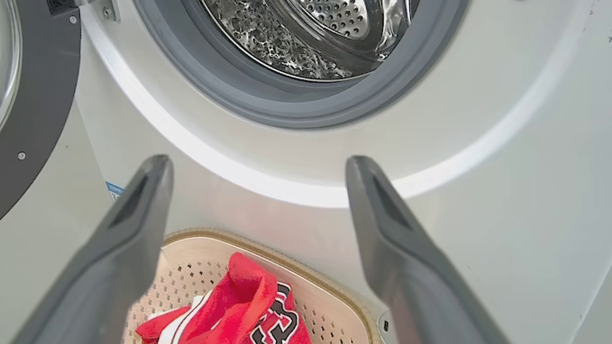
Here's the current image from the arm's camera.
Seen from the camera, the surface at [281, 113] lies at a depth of 388 mm.
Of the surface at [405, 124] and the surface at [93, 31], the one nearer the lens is the surface at [405, 124].
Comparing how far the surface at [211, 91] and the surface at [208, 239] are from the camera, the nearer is the surface at [211, 91].
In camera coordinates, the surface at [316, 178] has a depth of 412 mm.
